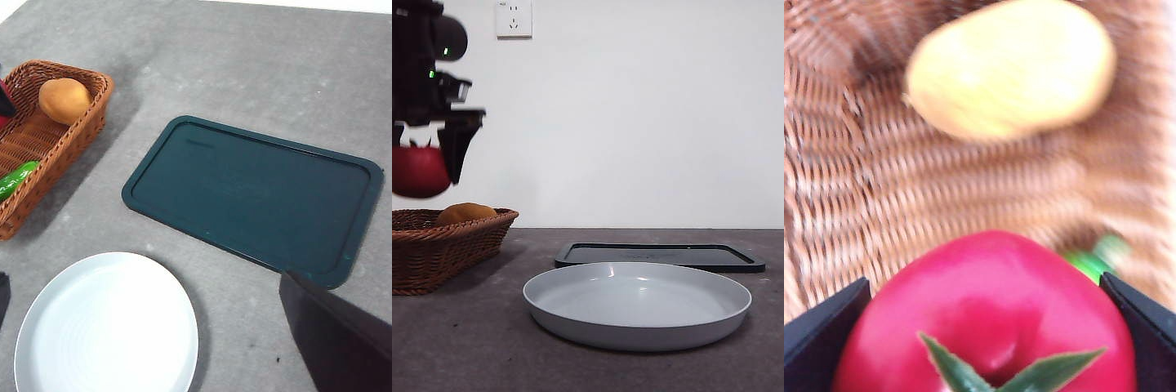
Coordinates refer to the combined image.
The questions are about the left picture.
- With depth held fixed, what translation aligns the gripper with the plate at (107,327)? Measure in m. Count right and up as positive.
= -0.038, -0.191
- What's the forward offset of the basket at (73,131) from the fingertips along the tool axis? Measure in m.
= 0.362
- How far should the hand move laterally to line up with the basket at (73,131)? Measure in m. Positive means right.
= -0.091
